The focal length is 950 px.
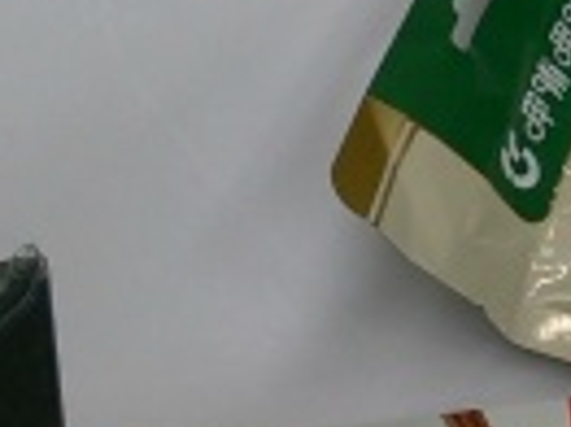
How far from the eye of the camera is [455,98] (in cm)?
19.9

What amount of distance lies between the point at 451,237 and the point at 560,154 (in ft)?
0.145

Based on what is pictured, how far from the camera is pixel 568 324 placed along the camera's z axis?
0.189 meters

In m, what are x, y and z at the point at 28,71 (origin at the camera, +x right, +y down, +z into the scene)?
(-0.065, -0.036, 0.246)

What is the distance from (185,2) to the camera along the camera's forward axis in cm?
25.5

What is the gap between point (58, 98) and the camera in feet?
0.790

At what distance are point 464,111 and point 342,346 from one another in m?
0.056

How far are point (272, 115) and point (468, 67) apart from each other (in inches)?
2.06

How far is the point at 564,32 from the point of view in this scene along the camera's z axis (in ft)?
0.739

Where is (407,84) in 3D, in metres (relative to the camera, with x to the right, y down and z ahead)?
(0.025, -0.026, 0.195)

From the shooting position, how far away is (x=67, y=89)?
242 millimetres

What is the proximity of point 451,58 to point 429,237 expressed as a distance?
4.3 cm

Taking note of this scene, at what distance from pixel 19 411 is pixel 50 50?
0.175 metres

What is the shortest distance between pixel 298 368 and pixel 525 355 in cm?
4.7

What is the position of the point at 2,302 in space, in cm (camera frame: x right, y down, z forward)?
(-2.6, 0.8, 8.9)

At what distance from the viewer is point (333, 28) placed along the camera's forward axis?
24.7 centimetres

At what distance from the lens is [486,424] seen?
173mm

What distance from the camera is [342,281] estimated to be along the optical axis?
0.679 ft
